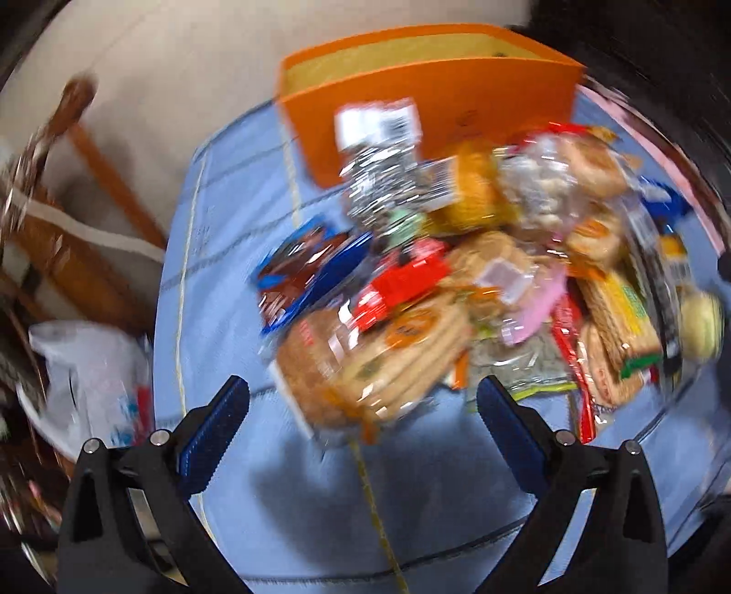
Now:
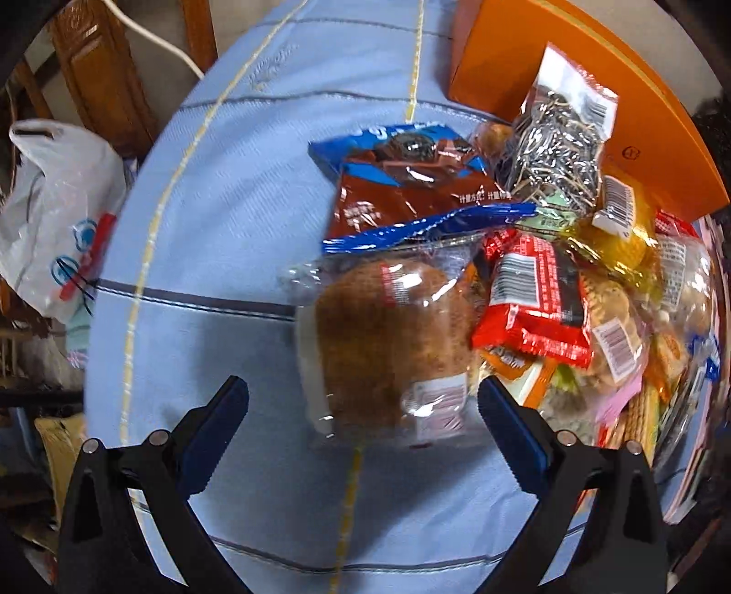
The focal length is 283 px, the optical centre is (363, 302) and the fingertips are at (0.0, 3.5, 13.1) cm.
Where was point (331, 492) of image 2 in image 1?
[354, 498]
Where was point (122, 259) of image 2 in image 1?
[164, 406]
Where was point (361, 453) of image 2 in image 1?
[359, 456]
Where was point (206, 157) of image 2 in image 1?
[191, 318]
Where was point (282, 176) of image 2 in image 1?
[240, 308]
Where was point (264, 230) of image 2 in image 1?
[245, 348]
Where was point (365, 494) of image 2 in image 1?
[381, 490]
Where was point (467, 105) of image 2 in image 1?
[333, 186]
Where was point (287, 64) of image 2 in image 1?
[214, 224]
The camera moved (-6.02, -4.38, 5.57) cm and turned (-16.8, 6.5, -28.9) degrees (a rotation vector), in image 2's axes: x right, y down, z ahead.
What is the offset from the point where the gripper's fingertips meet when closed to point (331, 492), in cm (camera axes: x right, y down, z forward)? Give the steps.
Match in image 1: (354, 498)
Lens distortion: significant, but it mostly cancels in the depth
Without the rotation = (354, 498) rotated by (16.8, -6.5, 28.9) degrees = (261, 368)
Shift in y = 368 - 492 = -124 px
Pixels from centre = 368 - 302 = 66 px
Depth = (focal length · move down - pixels from centre · move ahead) / shift = (283 · (-4.38) - 66 · 5.57) / (-124) = (-1239.54 - 367.62) / (-124) = -1607.16 / (-124) = 13.0 cm
Right of the camera ≈ -1.7 cm
Down from the camera ≈ 10.5 cm
From the fingertips = (right, down, depth) - fingertips = (-1.7, 10.5, 13.0) - (0.0, 3.5, 13.1) = (-1.7, 7.0, -0.1) cm
Would closing now pinch that exact spot? no
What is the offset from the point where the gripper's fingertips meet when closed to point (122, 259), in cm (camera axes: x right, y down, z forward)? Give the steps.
Match in image 1: (164, 406)
Lens distortion: too large to triangulate
Depth ≈ 14.6 cm
Right of the camera ≈ -17.3 cm
Down from the camera ≈ -3.0 cm
From the fingertips = (right, down, depth) - fingertips = (-17.3, -3.0, 14.6) - (0.0, 3.5, 13.1) = (-17.3, -6.5, 1.5) cm
Would closing now pinch that exact spot? no
